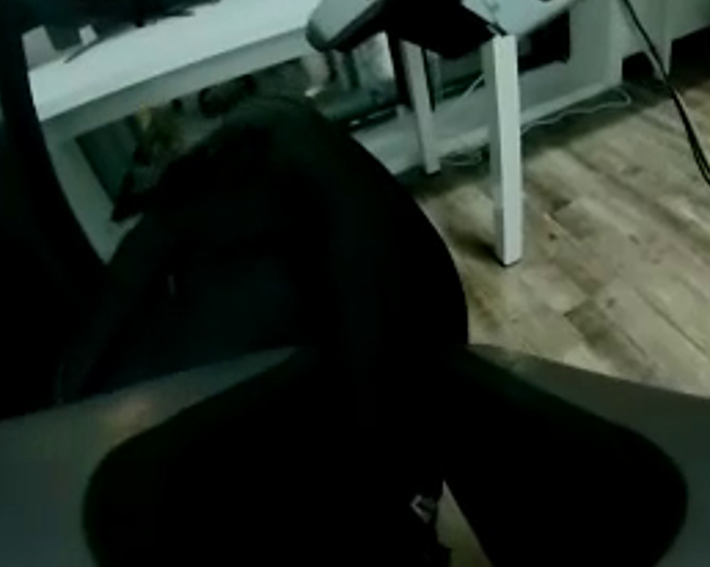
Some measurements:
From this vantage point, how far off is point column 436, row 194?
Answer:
Roughly 56.9 in.
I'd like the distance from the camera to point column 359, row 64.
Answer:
Roughly 71.9 in.
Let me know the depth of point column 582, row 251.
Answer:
Roughly 44.0 in.
